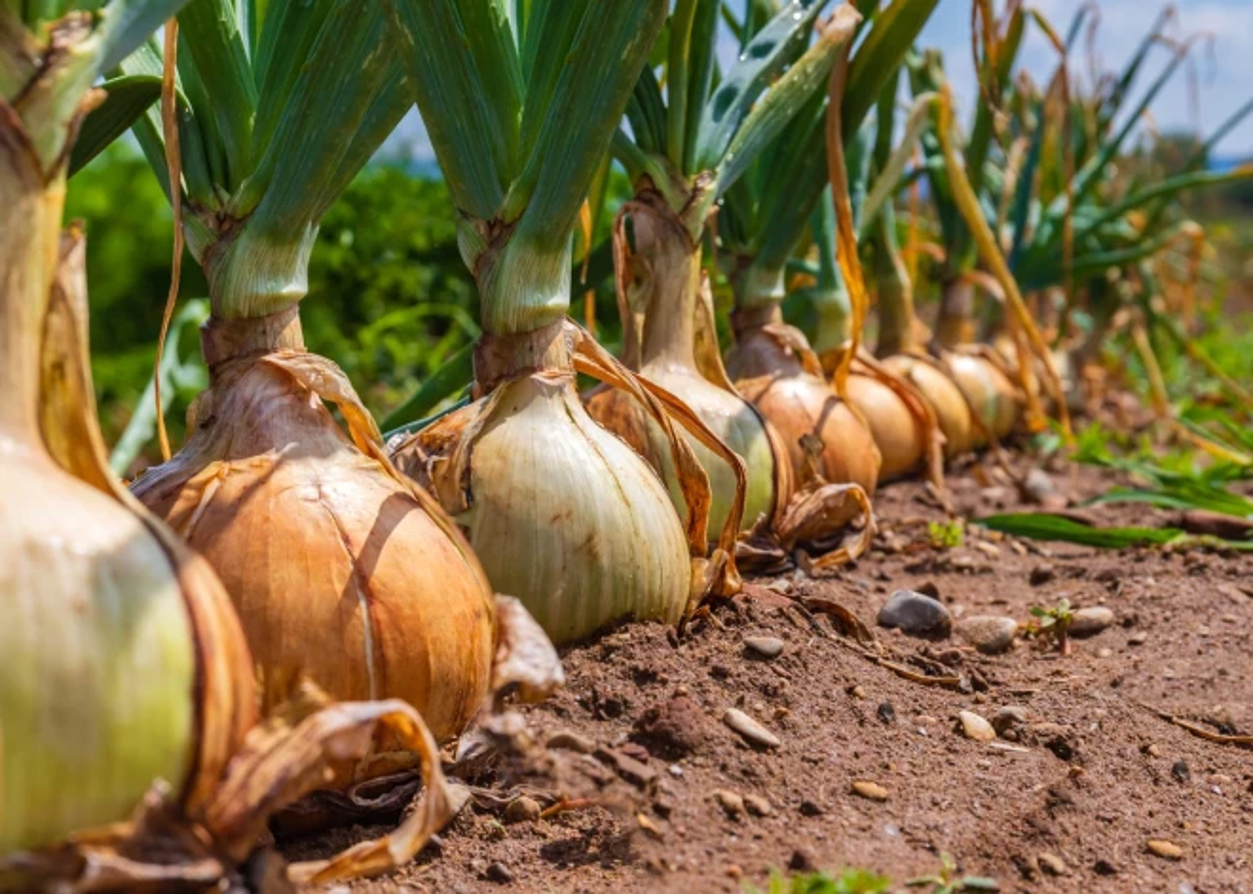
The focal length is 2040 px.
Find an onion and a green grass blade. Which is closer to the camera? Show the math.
Onion: pixel (323, 536), depth ≈ 59.3 cm
Green grass blade: pixel (1077, 530), depth ≈ 93.1 cm
Compare the depths: 59.3 < 93.1
Answer: onion
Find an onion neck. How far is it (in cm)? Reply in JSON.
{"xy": [665, 287], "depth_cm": 81.1}
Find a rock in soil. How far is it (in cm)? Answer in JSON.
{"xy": [916, 615], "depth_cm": 78.4}
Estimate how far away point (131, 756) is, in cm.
50.3
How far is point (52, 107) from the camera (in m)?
0.527
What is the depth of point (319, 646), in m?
0.582
